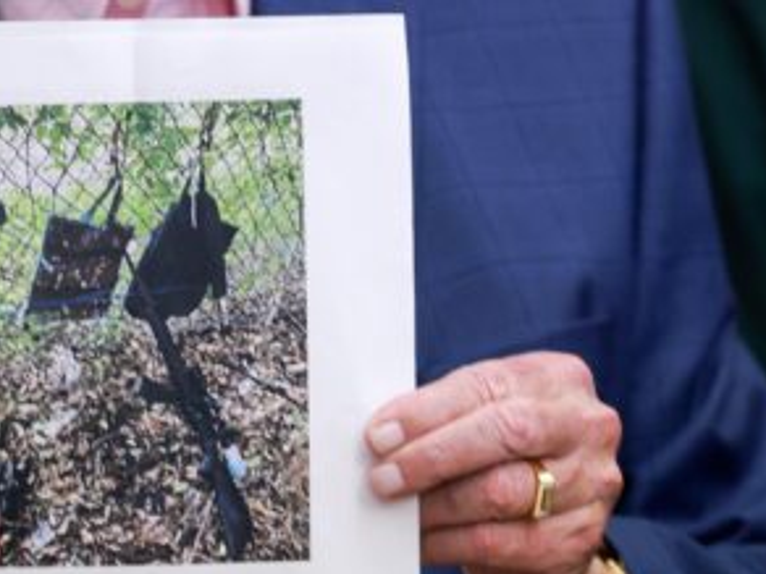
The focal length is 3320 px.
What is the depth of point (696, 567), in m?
1.375
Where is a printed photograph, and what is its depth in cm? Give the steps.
Position in the image: (114, 336)
Opposite edges: (108, 106), (119, 562)
Size in the image = sqrt((119 - 108)^2 + (562 - 106)^2) = 456 px
Real size: about 17.3 cm
Distance from the camera = focal length * real size / size in the image = 3320 * 17.3 / 456 = 126.0 cm
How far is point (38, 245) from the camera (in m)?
1.255
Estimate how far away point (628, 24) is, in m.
1.475
